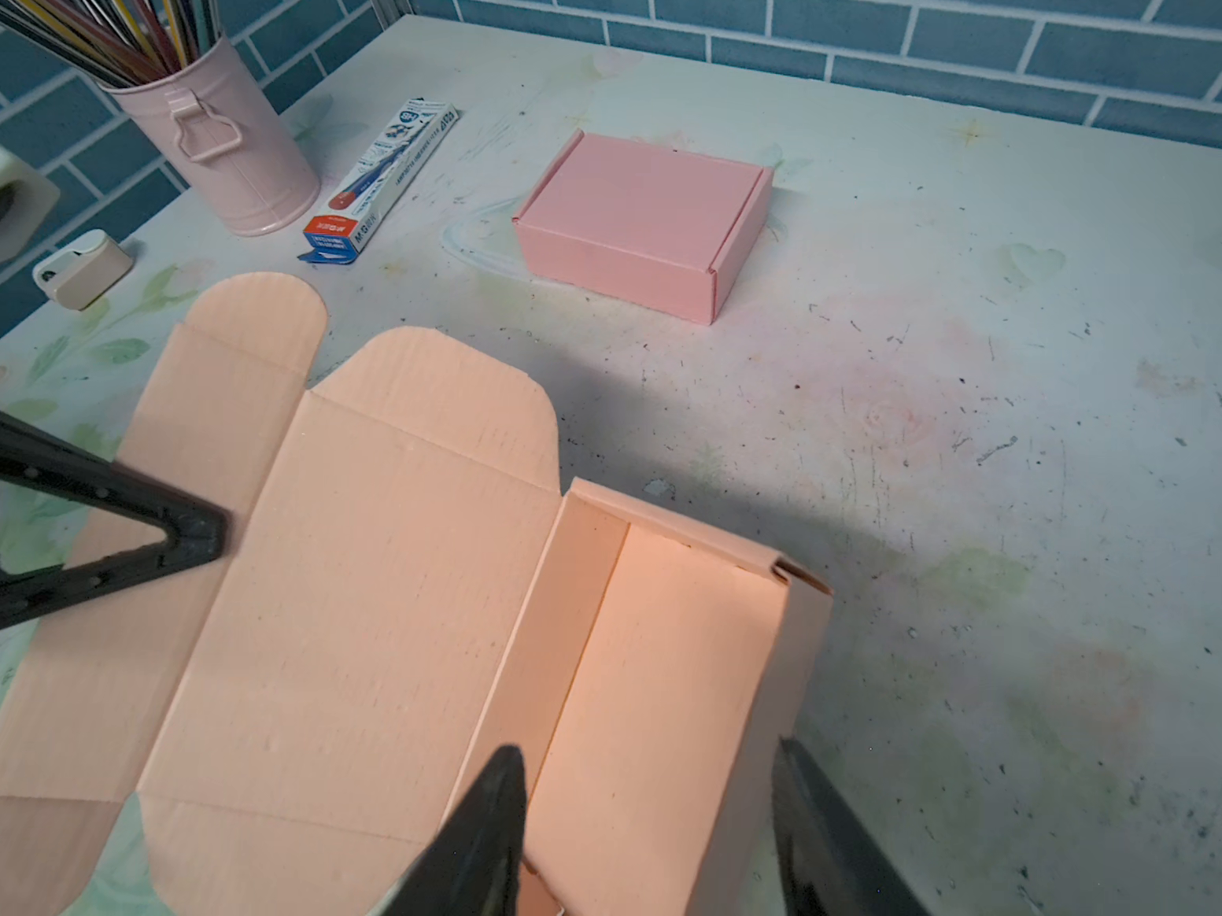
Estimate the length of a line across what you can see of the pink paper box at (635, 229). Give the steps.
Physical span ~ 11.1 cm
Opposite edges: (616, 296), (660, 146)
Span in the image = sqrt((660 - 616)**2 + (296 - 146)**2) = 156 px
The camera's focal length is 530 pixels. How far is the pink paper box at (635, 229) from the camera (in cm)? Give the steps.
Depth = focal length * physical span / span in the image = 530 * 11.1 / 156 = 37.7 cm
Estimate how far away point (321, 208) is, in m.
0.45
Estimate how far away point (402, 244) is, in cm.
44.3
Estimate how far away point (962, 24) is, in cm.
43.0
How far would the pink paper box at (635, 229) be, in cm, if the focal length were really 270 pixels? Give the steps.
Depth = focal length * physical span / span in the image = 270 * 11.1 / 156 = 19.2 cm
